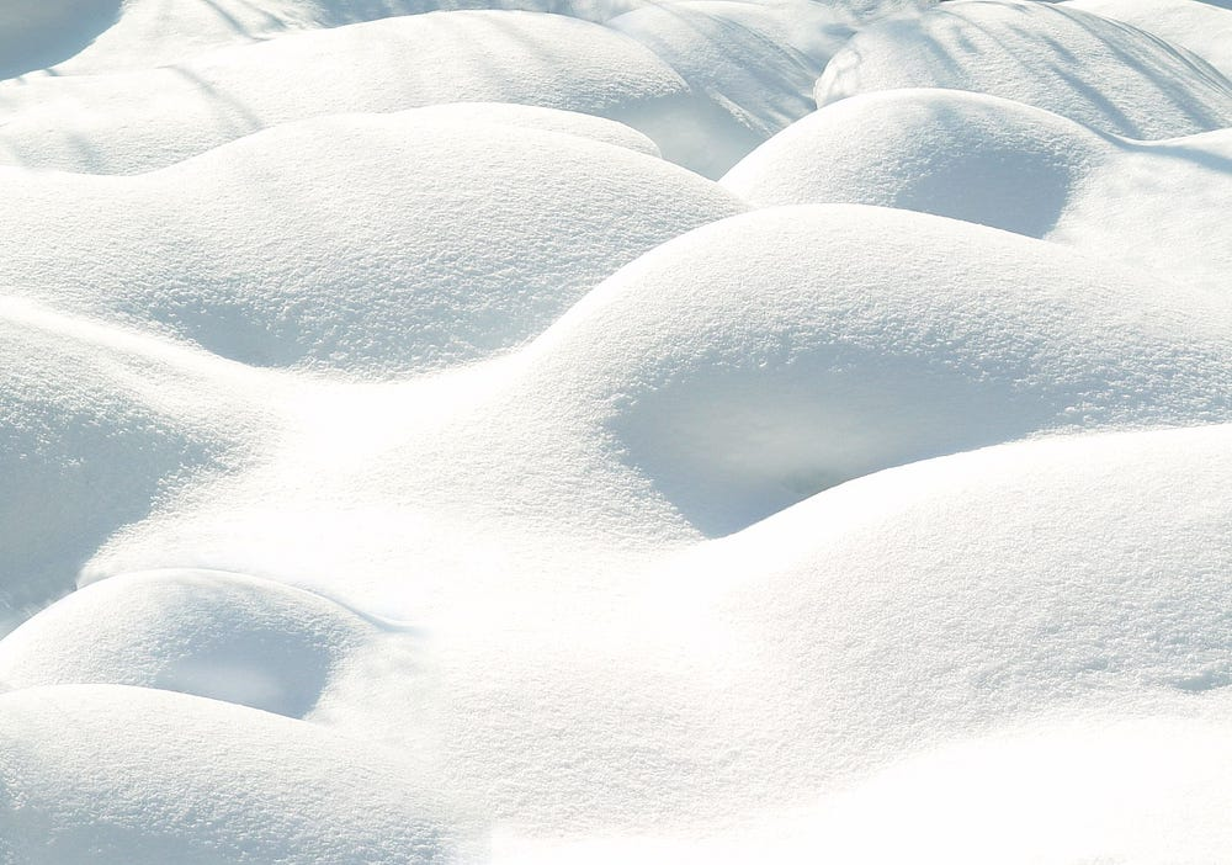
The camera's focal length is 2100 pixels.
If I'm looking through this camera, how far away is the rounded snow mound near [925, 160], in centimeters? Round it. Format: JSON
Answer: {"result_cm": 484}
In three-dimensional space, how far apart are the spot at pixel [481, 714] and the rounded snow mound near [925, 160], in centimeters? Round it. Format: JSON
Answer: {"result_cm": 204}
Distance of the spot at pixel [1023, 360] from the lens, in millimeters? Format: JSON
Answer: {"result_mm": 3965}
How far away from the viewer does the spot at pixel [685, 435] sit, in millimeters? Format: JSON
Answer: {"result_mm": 3929}
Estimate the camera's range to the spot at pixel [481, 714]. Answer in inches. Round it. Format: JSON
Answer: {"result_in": 133}
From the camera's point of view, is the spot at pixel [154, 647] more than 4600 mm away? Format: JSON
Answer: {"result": false}
